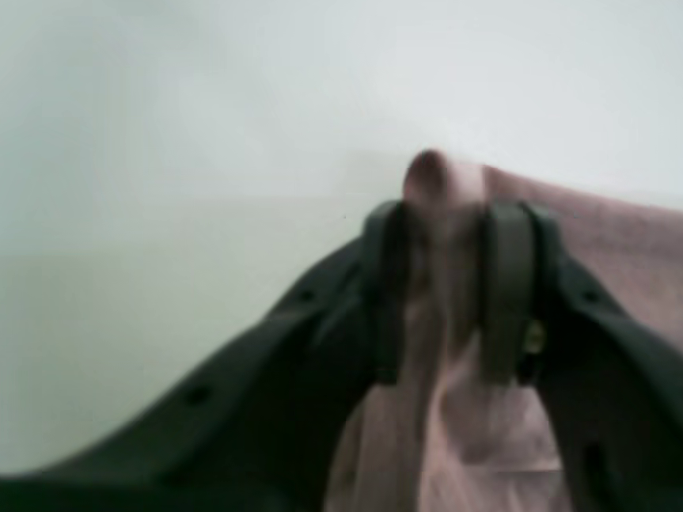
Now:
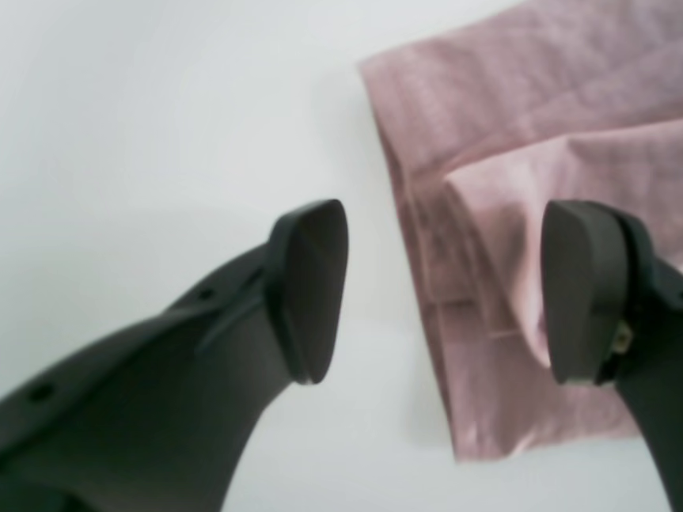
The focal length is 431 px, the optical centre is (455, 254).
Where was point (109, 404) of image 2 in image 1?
on the gripper
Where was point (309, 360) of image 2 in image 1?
on the gripper
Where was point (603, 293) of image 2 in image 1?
on the gripper
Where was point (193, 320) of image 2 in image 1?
on the gripper
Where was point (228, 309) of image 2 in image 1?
on the gripper
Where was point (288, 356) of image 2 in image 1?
on the gripper
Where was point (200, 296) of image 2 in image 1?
on the gripper
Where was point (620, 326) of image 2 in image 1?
on the gripper
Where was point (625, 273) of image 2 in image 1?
on the gripper
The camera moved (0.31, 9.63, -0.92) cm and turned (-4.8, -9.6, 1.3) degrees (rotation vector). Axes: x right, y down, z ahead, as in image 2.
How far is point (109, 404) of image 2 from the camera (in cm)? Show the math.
Same point in image 1: it moves with the camera, so can't triangulate
Depth by eye: about 5.4 cm
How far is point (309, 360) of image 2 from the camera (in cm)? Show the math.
Same point in image 1: it moves with the camera, so can't triangulate
Depth by eye: about 9.2 cm
